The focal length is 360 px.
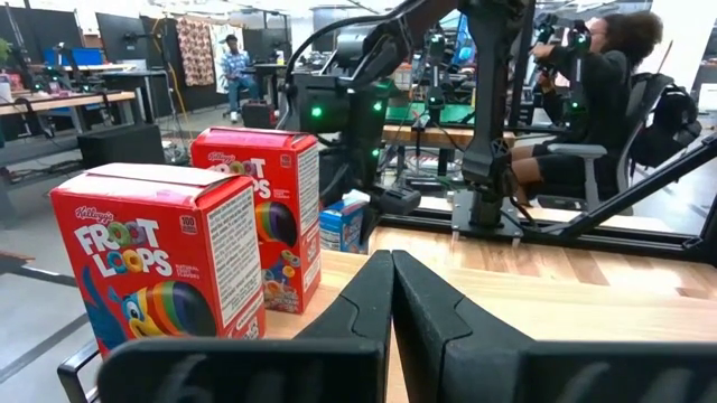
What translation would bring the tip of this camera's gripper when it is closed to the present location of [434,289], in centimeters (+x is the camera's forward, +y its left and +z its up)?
(-3.2, -0.5, 0.1)

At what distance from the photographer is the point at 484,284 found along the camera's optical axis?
303mm

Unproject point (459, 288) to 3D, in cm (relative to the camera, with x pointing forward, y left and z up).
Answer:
(29.9, -8.1, -6.9)

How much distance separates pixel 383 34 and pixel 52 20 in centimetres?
426.2

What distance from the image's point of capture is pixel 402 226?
73.9 cm

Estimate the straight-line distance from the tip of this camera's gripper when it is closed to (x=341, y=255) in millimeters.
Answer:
237

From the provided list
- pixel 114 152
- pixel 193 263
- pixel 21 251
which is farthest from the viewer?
pixel 114 152

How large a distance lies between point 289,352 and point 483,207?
67.7cm

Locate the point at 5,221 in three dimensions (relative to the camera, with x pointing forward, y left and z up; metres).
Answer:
(2.559, 2.539, -0.112)

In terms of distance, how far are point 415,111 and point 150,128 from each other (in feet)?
7.479

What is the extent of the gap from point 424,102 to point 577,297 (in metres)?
1.699

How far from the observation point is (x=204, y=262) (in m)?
0.144

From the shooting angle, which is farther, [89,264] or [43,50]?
[43,50]

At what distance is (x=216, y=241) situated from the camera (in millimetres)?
145

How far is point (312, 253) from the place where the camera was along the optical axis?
0.835 feet

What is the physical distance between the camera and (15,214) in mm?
2655

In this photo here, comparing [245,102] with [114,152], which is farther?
[245,102]

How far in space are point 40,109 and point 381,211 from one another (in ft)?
10.544

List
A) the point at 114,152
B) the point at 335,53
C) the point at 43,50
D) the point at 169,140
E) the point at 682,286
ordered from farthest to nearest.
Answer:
the point at 169,140, the point at 43,50, the point at 114,152, the point at 682,286, the point at 335,53

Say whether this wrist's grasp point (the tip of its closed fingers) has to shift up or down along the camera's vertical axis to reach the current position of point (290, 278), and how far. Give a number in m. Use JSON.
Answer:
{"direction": "down", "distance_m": 0.030}

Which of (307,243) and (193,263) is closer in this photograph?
(193,263)

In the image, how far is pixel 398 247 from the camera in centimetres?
66.0

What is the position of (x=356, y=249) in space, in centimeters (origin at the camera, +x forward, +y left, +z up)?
(44.2, 0.6, -5.3)

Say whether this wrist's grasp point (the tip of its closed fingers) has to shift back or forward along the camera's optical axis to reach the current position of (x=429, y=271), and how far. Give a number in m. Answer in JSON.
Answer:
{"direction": "back", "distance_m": 0.021}

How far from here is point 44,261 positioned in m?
2.087

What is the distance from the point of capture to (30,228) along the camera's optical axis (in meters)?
2.460

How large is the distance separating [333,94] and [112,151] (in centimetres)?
300.5
